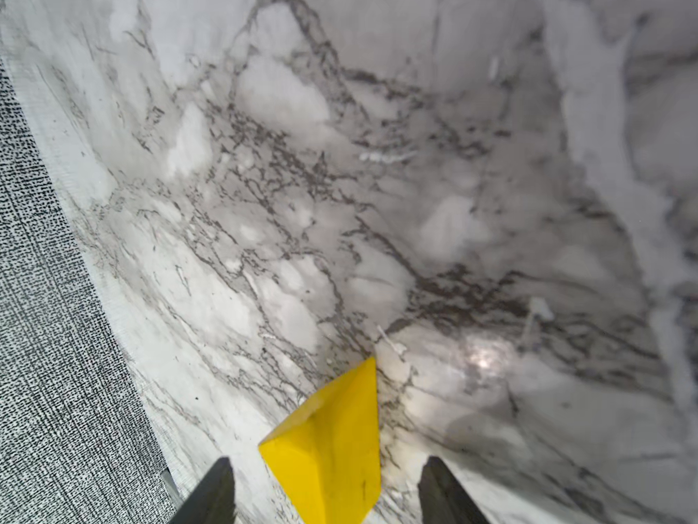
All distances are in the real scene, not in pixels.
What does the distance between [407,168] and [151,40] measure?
0.349 ft

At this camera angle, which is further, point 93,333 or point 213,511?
point 93,333

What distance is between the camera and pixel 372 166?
0.269 ft

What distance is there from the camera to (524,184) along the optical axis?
6.5cm

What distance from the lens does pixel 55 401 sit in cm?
36.7

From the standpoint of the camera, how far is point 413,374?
96 mm

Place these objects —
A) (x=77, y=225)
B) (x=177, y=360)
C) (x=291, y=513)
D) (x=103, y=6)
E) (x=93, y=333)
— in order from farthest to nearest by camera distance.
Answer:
(x=93, y=333) → (x=77, y=225) → (x=177, y=360) → (x=291, y=513) → (x=103, y=6)

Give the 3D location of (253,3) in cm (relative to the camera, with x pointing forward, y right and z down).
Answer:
(8.7, -2.4, -5.9)

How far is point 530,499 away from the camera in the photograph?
0.283 ft

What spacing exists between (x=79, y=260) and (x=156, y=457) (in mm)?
290

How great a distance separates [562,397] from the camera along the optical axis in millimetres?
73

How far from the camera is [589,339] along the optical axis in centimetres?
6.6

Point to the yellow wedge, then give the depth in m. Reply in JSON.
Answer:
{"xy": [329, 462], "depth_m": 0.094}

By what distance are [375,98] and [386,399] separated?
0.079m

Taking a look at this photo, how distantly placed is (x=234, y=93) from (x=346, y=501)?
0.120 m

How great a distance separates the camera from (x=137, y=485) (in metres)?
0.459

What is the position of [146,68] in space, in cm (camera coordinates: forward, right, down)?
(12.8, -7.6, -6.7)

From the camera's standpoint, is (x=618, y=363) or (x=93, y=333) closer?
(x=618, y=363)
